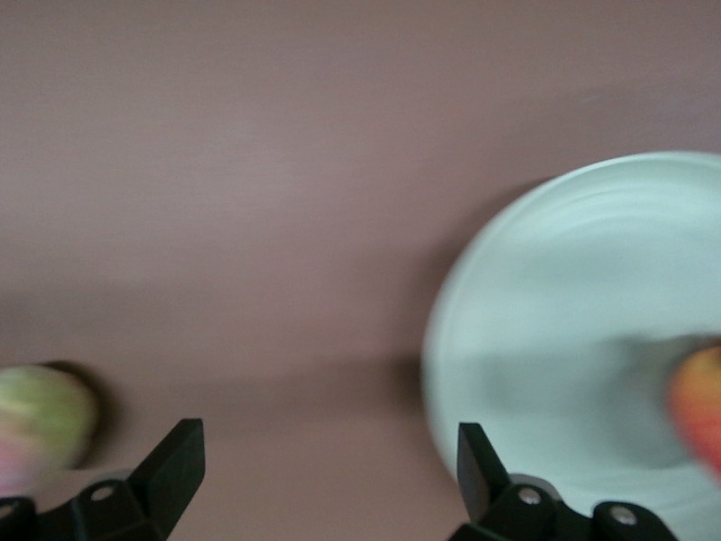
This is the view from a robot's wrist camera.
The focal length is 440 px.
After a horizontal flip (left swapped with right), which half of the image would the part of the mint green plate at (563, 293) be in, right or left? left
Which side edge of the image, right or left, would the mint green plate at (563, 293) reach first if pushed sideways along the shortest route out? right
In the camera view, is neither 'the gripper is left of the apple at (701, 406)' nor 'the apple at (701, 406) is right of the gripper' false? yes
